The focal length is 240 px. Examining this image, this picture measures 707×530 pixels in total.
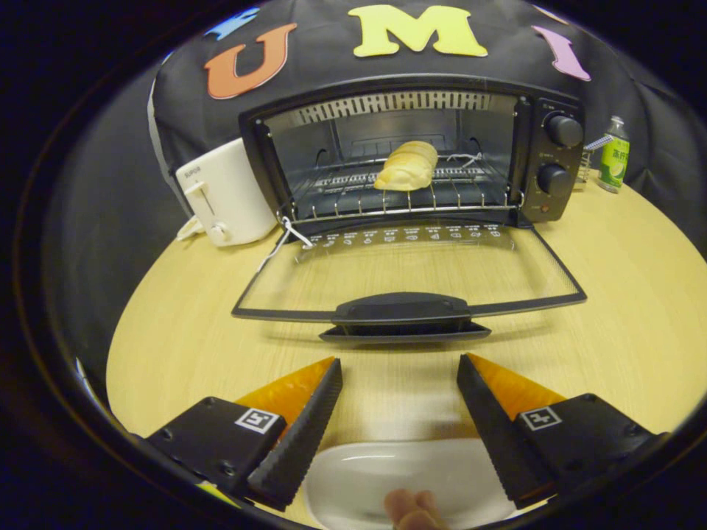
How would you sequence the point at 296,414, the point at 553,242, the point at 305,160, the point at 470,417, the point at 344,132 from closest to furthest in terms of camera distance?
the point at 296,414 < the point at 470,417 < the point at 553,242 < the point at 305,160 < the point at 344,132

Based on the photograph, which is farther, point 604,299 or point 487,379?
point 604,299

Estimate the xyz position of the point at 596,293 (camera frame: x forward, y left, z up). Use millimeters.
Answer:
(136, -221, -28)

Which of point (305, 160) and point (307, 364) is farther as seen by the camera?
point (305, 160)

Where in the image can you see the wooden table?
(644,294)

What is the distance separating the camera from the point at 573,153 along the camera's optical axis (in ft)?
0.425

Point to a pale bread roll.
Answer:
[407,165]

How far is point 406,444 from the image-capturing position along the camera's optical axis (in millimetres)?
107

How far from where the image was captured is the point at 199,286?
0.963 feet

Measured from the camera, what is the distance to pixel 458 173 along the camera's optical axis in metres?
0.275

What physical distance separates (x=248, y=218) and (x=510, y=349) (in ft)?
1.073

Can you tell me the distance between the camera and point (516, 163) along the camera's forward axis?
16.7 cm

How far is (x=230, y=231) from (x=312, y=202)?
0.409ft

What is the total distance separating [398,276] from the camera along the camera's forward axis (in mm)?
217

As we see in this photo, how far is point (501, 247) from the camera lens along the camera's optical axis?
211 mm

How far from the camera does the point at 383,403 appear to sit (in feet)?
0.444

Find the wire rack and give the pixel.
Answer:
(401, 196)

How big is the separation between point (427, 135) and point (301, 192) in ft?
0.821

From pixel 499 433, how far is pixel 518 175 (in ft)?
0.772

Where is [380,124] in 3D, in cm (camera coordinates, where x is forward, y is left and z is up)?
(34.4, -3.2, 27.6)
